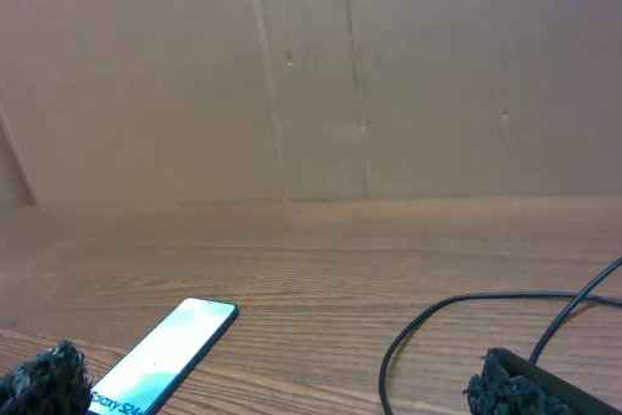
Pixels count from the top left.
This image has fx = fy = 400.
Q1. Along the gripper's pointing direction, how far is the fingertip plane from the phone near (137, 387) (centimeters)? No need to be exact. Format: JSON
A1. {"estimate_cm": 18}

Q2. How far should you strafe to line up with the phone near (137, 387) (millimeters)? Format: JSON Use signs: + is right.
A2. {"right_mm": -134}

